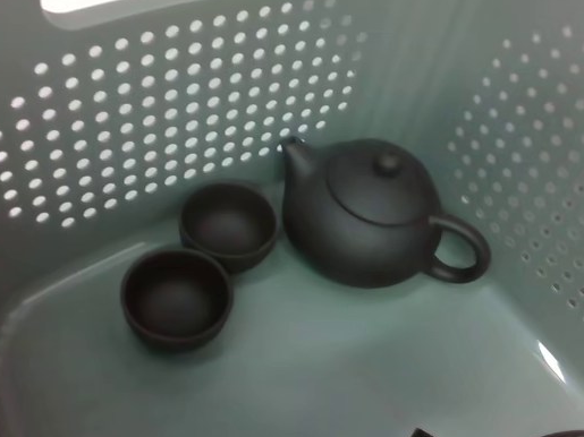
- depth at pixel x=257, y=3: 11.0 inches.
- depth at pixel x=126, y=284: 11.7 inches.
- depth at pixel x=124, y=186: 12.0 inches.
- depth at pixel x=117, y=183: 11.9 inches.
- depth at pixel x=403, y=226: 12.4 inches.
